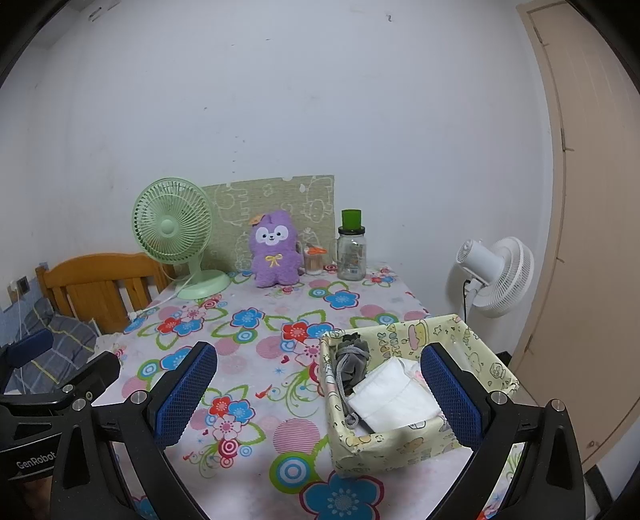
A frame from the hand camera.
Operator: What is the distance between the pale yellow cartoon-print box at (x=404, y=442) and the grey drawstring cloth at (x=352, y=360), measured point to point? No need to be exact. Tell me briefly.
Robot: 10 cm or so.
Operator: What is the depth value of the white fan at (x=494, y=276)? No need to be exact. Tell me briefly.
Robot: Looks like 65 cm.
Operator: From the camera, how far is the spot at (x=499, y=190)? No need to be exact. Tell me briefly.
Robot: Estimated at 74 cm.
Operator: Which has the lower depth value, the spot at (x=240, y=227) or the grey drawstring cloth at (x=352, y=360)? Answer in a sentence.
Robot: The grey drawstring cloth at (x=352, y=360) is the nearer one.
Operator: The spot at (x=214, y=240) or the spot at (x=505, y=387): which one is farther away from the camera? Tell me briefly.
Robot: Probably the spot at (x=214, y=240).
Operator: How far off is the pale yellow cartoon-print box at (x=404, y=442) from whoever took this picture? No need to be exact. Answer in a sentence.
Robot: I'd estimate 15 cm.
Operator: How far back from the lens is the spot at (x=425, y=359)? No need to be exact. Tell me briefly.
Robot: 10 cm, roughly.
